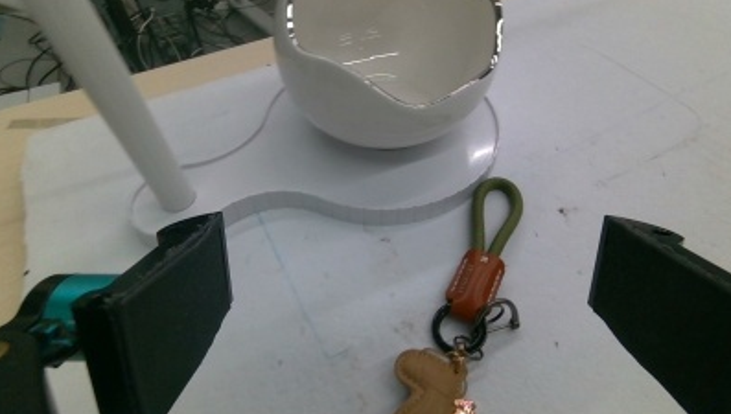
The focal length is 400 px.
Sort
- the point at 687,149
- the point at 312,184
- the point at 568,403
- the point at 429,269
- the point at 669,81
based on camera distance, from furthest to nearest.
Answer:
the point at 669,81 > the point at 687,149 > the point at 312,184 > the point at 429,269 > the point at 568,403

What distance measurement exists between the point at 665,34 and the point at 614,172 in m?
0.220

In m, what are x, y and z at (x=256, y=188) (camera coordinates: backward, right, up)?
(-0.251, -0.068, 0.011)

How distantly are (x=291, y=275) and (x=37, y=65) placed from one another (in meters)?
1.933

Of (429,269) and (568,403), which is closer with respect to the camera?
(568,403)

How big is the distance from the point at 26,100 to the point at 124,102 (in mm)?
1337

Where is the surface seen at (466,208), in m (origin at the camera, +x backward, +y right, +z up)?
(-0.255, 0.065, -0.001)

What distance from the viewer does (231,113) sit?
1.014 ft

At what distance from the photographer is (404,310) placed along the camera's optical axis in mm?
213

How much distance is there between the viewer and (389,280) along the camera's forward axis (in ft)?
0.736

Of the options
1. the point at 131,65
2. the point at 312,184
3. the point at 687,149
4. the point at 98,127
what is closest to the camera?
the point at 312,184

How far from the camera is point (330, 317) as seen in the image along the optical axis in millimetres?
211

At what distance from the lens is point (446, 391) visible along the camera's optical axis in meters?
0.178

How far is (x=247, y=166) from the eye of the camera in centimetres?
26.3

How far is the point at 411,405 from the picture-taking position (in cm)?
17.4

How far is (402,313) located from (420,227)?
58 millimetres

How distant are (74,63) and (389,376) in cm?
19.4

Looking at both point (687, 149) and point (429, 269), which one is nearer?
point (429, 269)

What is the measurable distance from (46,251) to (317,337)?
17.5cm

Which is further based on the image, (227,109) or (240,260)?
(227,109)

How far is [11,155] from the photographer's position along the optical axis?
319 mm

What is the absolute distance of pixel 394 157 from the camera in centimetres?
26.6

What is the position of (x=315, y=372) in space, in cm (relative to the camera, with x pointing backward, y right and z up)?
(-19.4, -2.4, -8.1)
